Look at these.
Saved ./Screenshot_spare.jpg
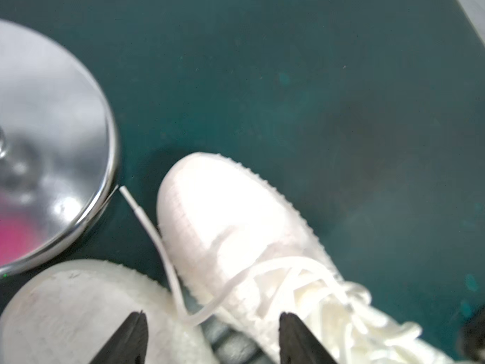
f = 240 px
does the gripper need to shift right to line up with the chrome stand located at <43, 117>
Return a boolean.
False

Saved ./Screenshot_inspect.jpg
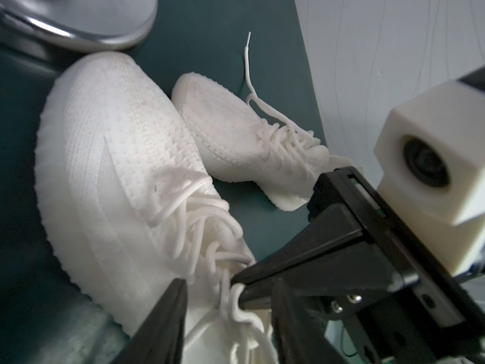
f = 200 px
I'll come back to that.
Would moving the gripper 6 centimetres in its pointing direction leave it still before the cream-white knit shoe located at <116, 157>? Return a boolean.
False

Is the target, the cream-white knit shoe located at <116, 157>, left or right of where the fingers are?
left

